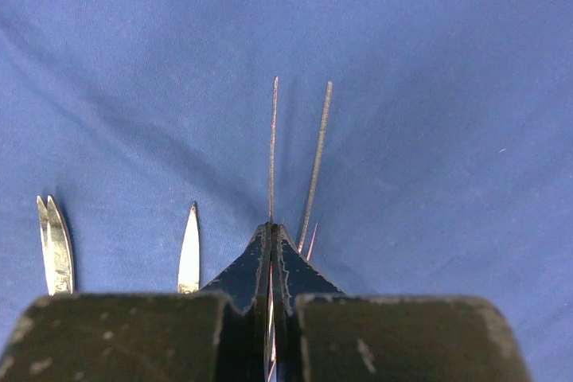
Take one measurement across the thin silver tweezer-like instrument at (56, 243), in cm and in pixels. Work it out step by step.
True size ~ 1.4 cm
Edge pixels: (42, 245), (70, 242)
Size in the image = sqrt((70 - 42)**2 + (245 - 242)**2) = 28 px
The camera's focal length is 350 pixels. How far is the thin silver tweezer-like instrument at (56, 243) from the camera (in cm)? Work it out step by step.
Distance = focal length * true size / size in the image = 350 * 1.4 / 28 = 17.5 cm
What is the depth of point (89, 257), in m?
0.17
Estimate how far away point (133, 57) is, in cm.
14.0
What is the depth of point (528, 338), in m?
0.20
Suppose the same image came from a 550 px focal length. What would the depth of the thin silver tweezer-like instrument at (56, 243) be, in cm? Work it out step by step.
Distance = focal length * true size / size in the image = 550 * 1.4 / 28 = 27.5 cm
